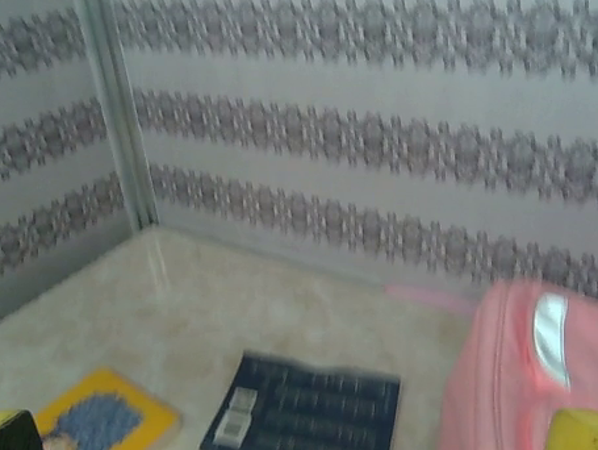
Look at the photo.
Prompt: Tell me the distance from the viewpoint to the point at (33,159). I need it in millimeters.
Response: That's 776 millimeters.

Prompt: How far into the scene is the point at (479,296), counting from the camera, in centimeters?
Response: About 68.4 centimeters.

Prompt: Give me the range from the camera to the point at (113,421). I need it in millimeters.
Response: Approximately 534 millimeters.

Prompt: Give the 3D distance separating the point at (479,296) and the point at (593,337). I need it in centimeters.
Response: The distance is about 22.7 centimeters.

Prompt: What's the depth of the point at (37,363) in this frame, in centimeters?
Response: Looks like 63.9 centimeters.

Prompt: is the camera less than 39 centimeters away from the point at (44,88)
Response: nope

